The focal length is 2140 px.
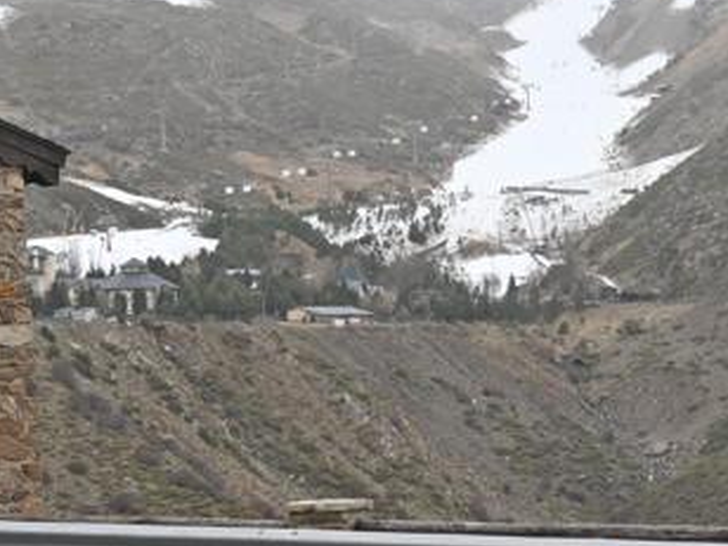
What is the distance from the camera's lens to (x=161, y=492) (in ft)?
130

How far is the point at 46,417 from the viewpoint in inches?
1645

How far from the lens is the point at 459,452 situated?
55735 millimetres

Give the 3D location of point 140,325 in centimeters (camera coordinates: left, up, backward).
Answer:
(544, -127, -5207)

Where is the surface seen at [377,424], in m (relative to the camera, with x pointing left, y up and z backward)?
(-0.32, -3.81, -54.09)

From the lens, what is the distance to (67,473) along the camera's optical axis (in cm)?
3930

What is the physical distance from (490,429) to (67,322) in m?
13.2

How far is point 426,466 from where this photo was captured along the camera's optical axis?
5292cm

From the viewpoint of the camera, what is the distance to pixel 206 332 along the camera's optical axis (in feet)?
178

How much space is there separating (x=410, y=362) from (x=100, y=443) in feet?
64.4

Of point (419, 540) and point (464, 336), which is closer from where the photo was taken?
point (419, 540)

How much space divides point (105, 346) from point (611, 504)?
13.0 meters

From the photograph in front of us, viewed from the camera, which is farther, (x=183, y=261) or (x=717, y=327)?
(x=183, y=261)

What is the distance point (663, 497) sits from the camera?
4853 centimetres

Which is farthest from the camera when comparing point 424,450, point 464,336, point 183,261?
point 183,261

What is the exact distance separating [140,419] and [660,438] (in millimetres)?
19151

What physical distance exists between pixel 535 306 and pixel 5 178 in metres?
55.0

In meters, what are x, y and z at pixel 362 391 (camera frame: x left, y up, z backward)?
(0.03, -3.06, -55.57)

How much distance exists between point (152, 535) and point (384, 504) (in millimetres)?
36241

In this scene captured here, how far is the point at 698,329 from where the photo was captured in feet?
220

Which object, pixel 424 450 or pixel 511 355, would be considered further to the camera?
pixel 511 355

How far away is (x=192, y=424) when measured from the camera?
47.8m

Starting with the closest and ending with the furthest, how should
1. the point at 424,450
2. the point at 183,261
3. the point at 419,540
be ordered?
the point at 419,540
the point at 424,450
the point at 183,261
